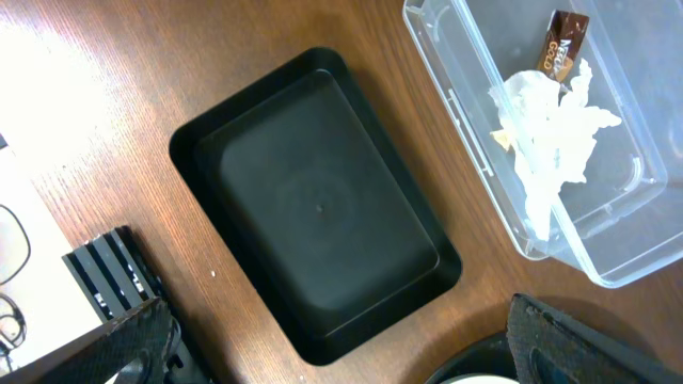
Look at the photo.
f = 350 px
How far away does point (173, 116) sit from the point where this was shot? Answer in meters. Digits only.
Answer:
0.35
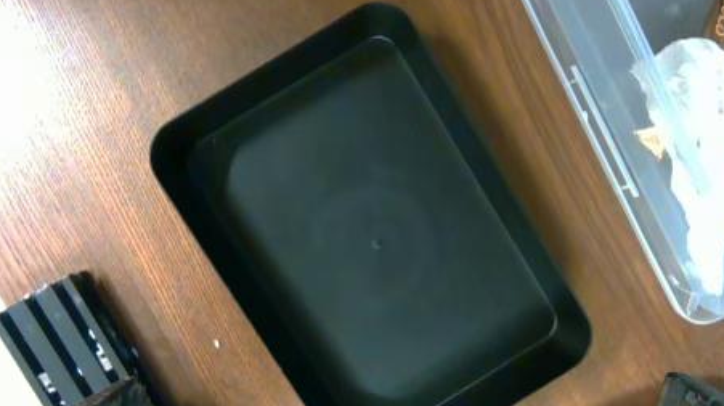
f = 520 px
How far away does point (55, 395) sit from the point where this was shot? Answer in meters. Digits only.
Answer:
0.37
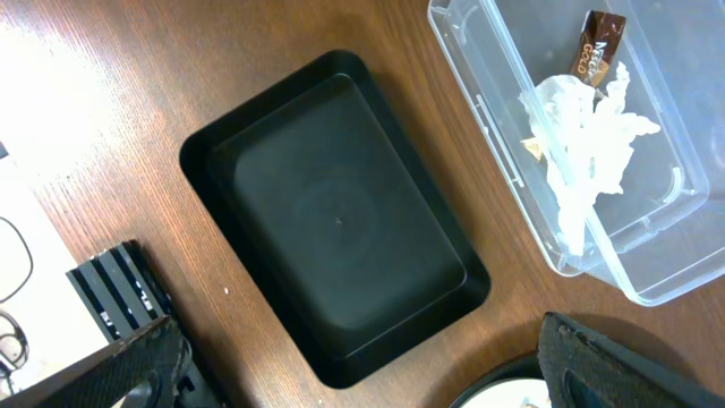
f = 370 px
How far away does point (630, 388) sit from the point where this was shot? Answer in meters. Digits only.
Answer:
0.06
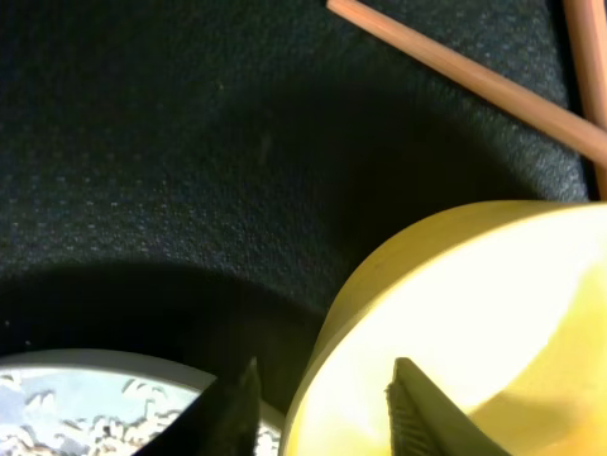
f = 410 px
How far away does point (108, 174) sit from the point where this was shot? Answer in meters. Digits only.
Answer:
0.11
